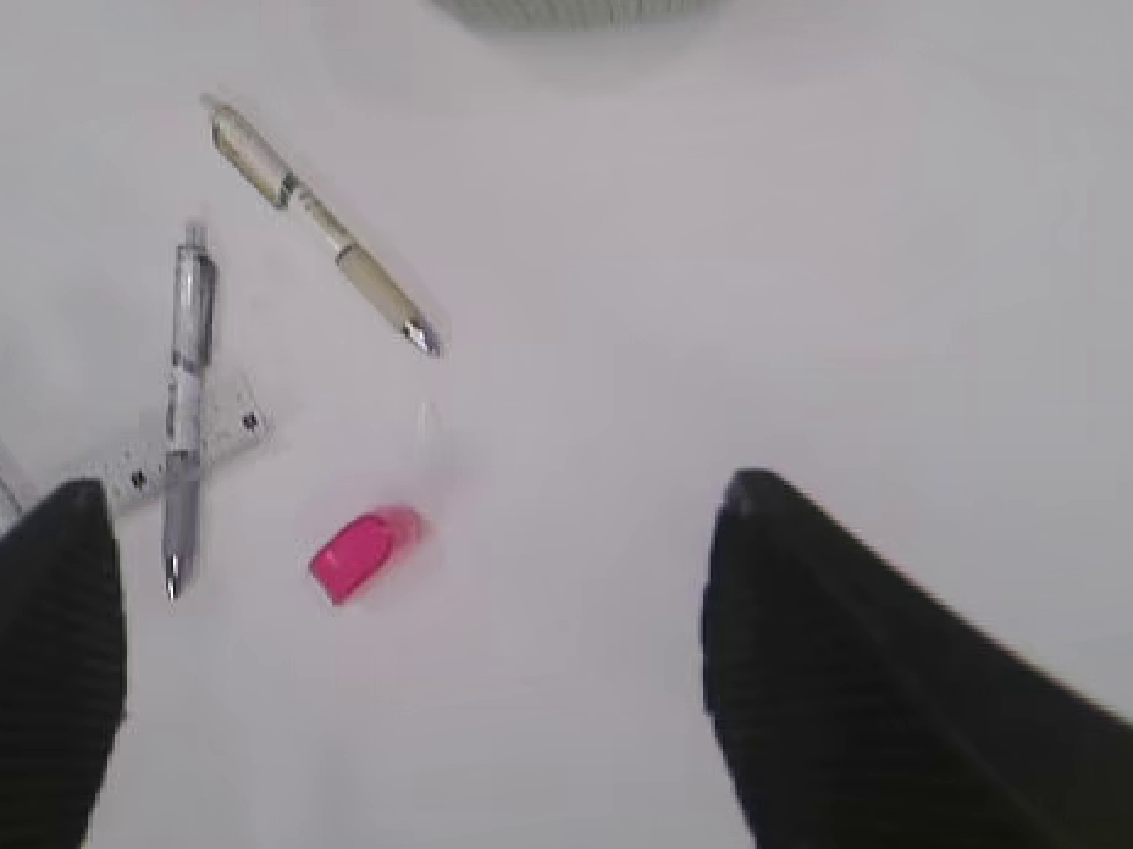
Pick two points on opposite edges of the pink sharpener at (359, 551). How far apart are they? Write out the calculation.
Physical size ~ 4.4 cm
Edges: (320, 584), (410, 509)
Size in pixels = sqrt((410 - 320)**2 + (584 - 509)**2) = 117 px
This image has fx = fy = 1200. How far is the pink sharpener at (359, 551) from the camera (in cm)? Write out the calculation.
Depth = focal length * physical size / size in pixels = 1200 * 4.4 / 117 = 45.1 cm
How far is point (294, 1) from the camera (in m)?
0.503
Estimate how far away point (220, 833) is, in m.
0.443
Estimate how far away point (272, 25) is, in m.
0.503
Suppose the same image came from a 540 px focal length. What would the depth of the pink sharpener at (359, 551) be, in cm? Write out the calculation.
Depth = focal length * physical size / size in pixels = 540 * 4.4 / 117 = 20.3 cm
